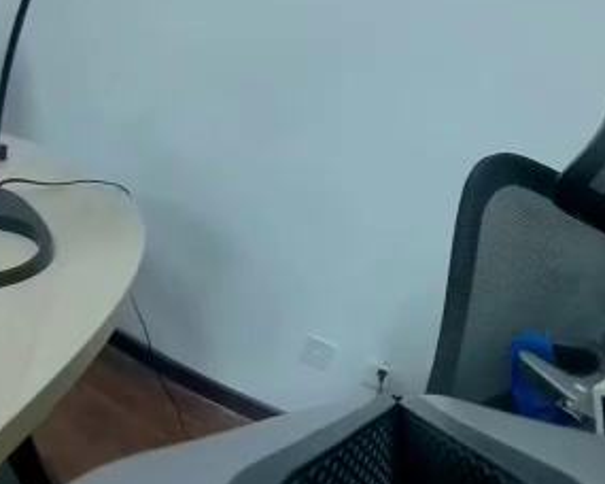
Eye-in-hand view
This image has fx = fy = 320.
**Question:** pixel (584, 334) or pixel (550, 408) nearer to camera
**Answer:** Pixel (550, 408).

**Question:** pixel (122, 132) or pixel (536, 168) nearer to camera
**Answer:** Pixel (536, 168).

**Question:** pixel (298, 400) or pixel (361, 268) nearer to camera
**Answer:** Pixel (361, 268).

